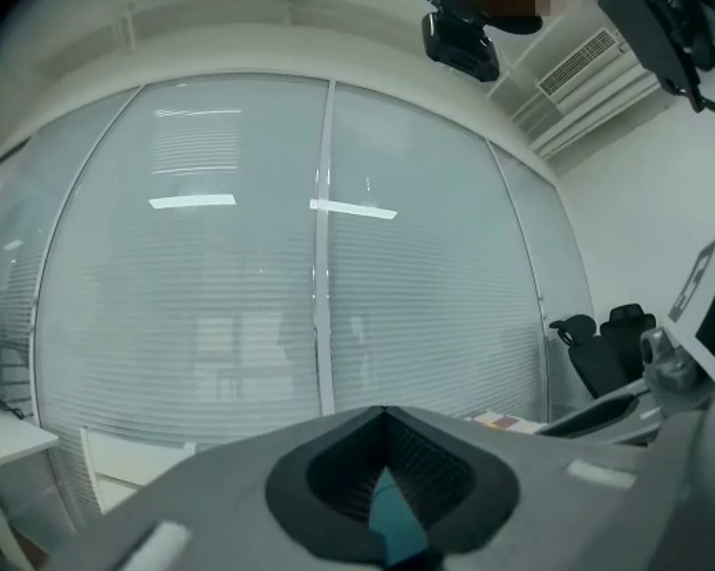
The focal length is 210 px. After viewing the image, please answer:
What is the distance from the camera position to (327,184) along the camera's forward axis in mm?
641

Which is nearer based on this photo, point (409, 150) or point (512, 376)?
point (512, 376)

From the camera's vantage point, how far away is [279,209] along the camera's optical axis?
0.574m

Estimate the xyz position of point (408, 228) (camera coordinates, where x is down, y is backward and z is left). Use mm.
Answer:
(-198, -689, -172)

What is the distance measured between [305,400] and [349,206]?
571 mm

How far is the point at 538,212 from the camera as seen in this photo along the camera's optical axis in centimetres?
106.8

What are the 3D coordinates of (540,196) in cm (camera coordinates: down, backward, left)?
(-69.6, -115.0, -132.9)

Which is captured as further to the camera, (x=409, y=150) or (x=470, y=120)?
(x=470, y=120)

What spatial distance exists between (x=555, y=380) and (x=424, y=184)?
1.163m

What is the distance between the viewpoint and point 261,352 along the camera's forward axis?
1.519ft

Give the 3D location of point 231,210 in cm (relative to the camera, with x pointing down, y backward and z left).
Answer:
(-21.2, -53.1, 35.5)

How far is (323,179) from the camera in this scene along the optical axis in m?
0.643

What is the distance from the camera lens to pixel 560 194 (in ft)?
4.465

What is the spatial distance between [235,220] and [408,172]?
25.49 inches

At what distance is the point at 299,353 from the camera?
0.487 metres

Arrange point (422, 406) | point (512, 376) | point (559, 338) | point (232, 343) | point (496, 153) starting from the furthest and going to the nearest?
point (496, 153)
point (559, 338)
point (512, 376)
point (422, 406)
point (232, 343)

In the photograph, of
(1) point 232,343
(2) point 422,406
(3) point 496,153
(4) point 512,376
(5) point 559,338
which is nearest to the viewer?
(1) point 232,343

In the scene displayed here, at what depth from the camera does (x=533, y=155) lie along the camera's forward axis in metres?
1.353

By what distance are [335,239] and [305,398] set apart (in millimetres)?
438

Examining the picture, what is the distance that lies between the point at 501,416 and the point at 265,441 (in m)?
0.721

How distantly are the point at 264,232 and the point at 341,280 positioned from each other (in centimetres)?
24.9

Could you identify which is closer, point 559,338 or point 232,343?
point 232,343

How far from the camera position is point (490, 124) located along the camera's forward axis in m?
1.221
